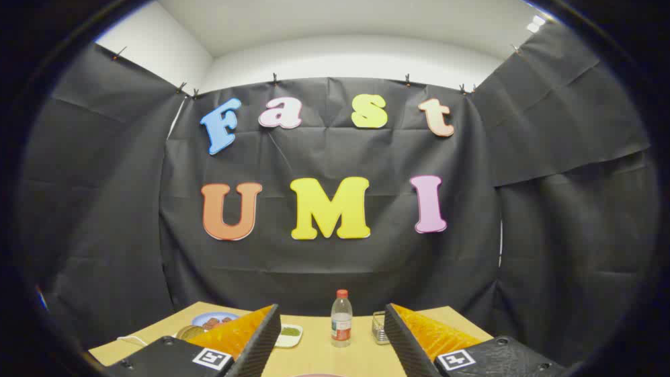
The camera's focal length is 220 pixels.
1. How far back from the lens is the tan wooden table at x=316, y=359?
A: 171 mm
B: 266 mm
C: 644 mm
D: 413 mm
D
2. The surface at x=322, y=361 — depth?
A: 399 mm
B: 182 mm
A
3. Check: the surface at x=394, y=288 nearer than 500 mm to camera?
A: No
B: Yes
A
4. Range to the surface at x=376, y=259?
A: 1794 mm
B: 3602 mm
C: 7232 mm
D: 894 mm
D
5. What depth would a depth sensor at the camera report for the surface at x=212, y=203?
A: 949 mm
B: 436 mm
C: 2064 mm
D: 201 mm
A
